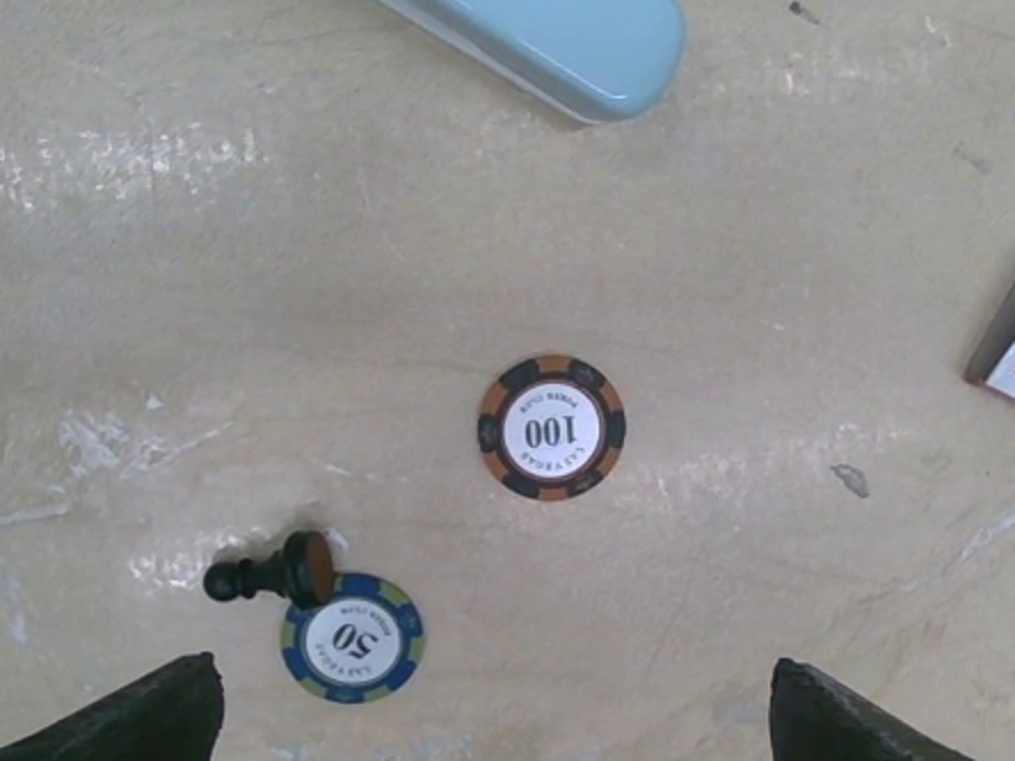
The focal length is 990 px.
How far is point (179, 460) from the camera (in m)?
0.26
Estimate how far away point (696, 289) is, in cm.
26.0
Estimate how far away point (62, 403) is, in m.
0.25
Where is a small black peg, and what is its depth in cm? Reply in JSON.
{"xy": [268, 572], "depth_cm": 25.7}
